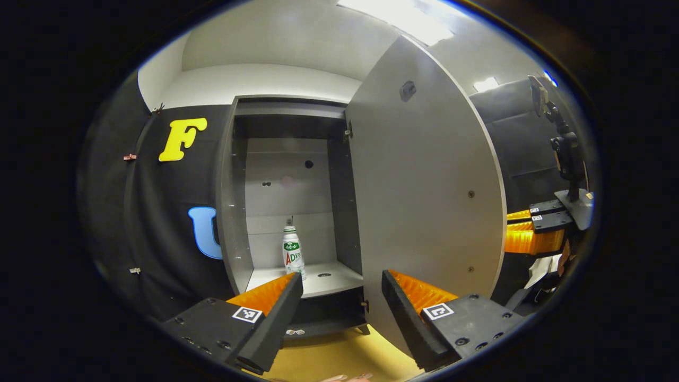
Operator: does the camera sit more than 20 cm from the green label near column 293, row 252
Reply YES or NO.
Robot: YES
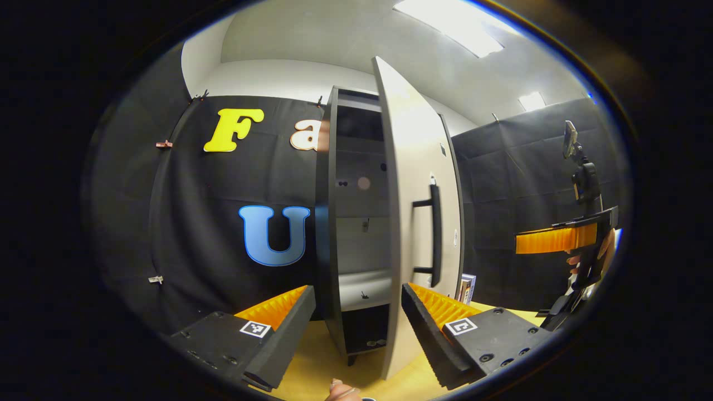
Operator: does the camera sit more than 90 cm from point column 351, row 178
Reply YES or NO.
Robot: NO
